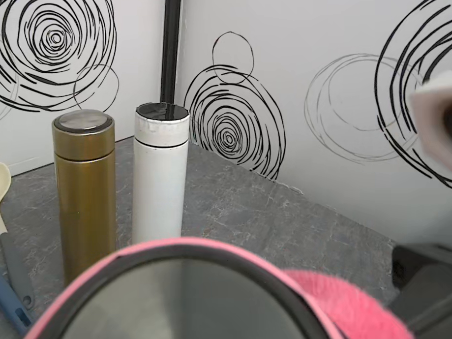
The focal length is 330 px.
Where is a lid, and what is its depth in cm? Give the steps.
Location: (83, 130)
Edge pixels: (52, 135), (114, 135)
Apparent span = 114 - 52 = 62 px
True span ~ 6.0 cm
Depth = focal length * true span / apparent span = 330 * 6.0 / 62 = 31.9 cm
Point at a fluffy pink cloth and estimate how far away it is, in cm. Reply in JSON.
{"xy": [381, 337], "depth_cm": 10.4}
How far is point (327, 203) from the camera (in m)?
0.695
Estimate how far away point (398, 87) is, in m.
0.562
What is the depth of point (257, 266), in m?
0.079
